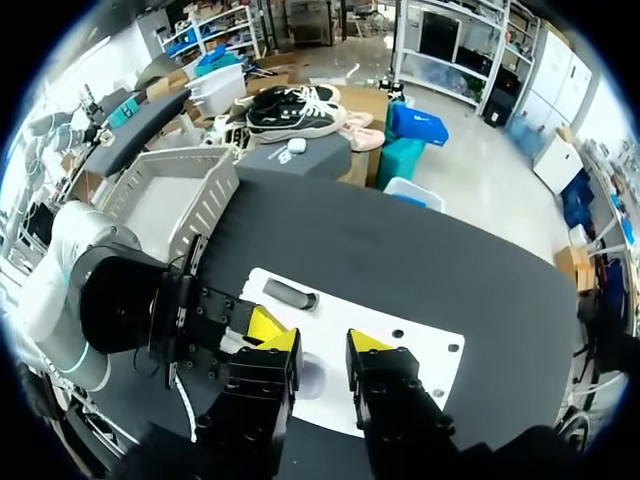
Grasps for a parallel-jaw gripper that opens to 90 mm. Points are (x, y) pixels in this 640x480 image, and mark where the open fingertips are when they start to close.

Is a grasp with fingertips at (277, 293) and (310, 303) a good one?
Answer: No

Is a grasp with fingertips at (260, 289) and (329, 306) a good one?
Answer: Yes

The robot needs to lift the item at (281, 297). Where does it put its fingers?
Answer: [[286, 314], [300, 282]]

